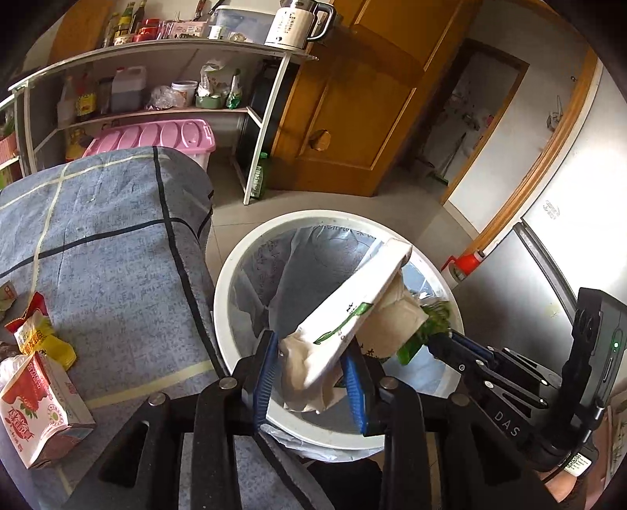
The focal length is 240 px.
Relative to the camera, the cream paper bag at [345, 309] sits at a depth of 11.0 centimeters.
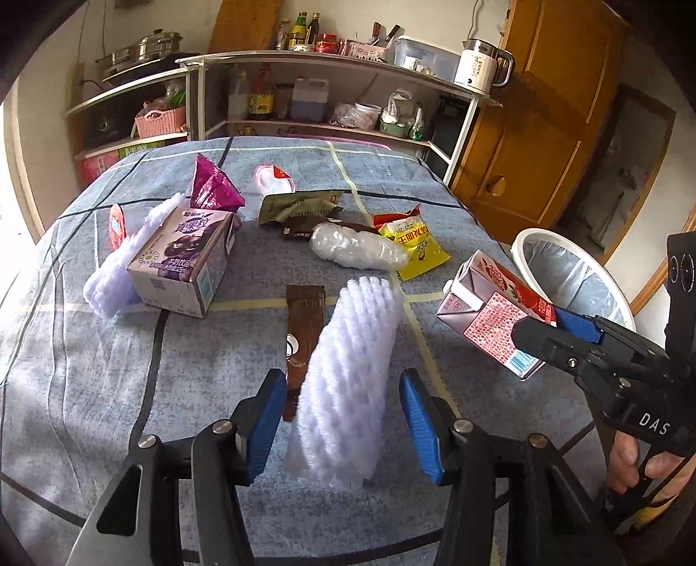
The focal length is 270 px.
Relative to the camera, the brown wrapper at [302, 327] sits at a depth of 15.8 centimeters.
